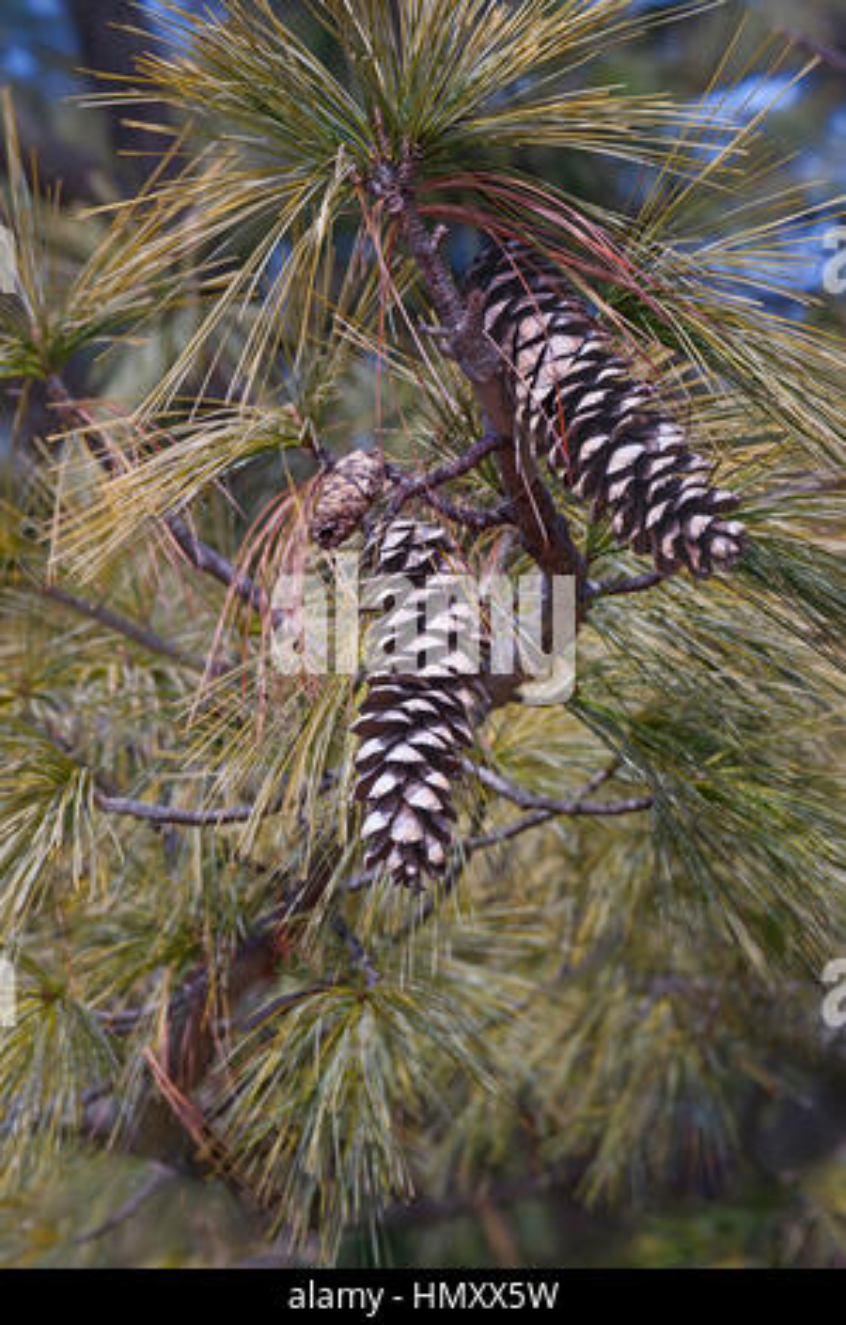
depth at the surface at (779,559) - 72 centimetres.
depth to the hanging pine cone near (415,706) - 65 centimetres.
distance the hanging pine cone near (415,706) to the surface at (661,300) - 18 centimetres.
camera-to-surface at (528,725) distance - 97 centimetres.
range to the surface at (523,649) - 74 centimetres.
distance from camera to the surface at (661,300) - 68 centimetres.
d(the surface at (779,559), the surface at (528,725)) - 27 centimetres.
